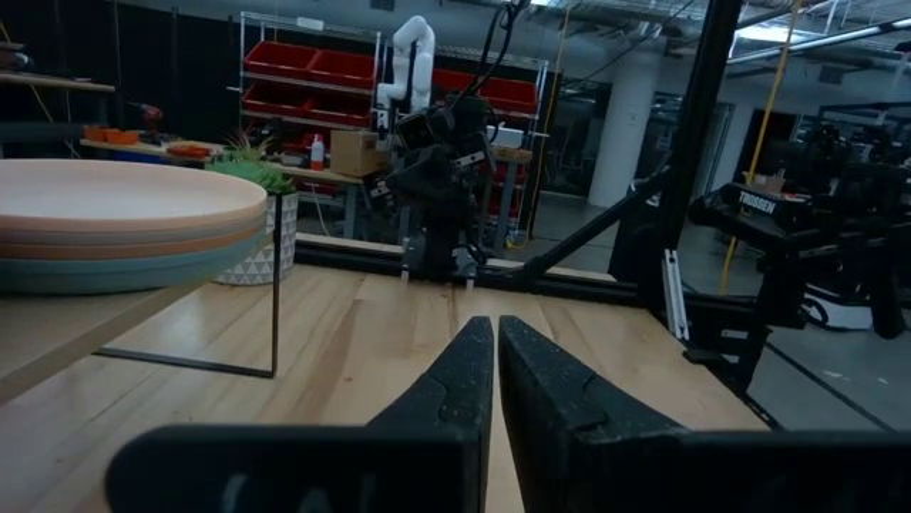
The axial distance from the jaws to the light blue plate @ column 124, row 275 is 4.8 inches.
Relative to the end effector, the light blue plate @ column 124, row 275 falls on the left.
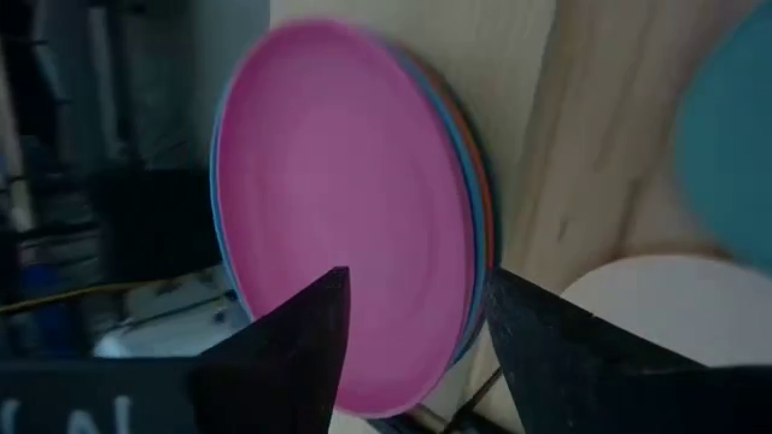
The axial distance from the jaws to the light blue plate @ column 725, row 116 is 5.8 inches.
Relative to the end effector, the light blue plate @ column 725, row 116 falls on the right.
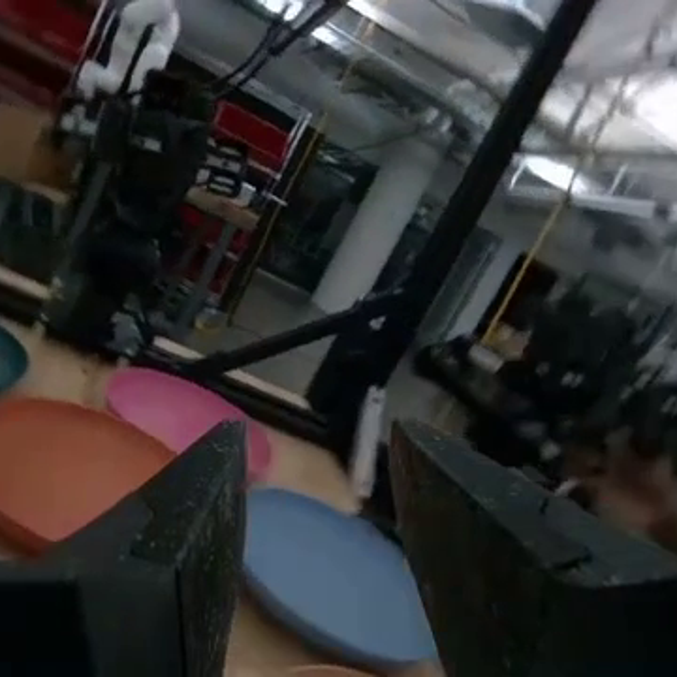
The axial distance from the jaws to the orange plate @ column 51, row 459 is 13.3 inches.
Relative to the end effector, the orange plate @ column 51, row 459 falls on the left.
